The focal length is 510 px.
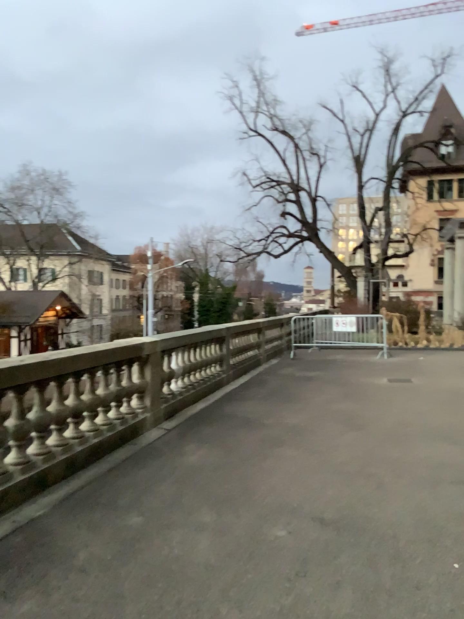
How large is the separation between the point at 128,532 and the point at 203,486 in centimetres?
92

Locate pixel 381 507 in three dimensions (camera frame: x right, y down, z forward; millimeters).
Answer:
(1067, 1450, 3621)

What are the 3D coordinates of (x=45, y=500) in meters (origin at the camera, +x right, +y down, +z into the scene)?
(-1.38, 1.47, 3.81)

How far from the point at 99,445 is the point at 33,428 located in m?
0.86

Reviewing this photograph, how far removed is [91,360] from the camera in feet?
15.8

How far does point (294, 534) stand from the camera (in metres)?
3.27

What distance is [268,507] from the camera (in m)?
3.69

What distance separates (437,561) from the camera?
2885 millimetres

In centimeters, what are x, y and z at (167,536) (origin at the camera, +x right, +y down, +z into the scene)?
(-41, 149, 327)

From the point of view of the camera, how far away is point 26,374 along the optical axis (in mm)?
3949

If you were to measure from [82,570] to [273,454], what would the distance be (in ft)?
7.93

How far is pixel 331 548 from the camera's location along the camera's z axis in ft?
10.0

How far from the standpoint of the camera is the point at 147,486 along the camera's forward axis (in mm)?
4152

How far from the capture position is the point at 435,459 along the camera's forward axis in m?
4.62

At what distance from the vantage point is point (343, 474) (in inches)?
171
